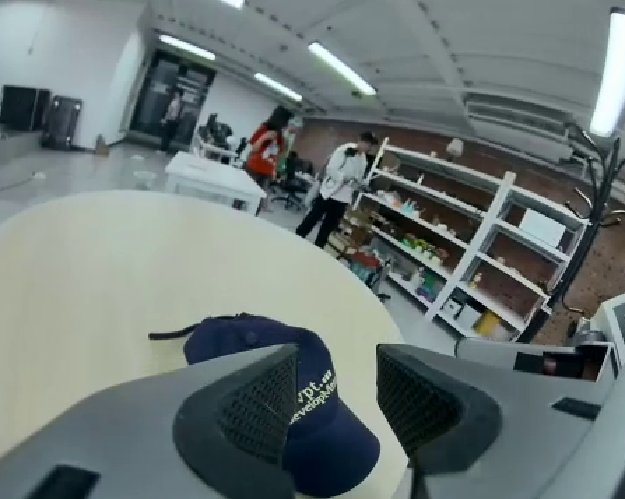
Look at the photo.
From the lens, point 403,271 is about 292.6cm away.
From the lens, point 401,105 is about 332.0cm away.
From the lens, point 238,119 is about 479.1cm away.
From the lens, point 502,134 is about 187.7cm away.
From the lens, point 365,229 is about 323.2cm away.
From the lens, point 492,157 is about 223.8cm away.
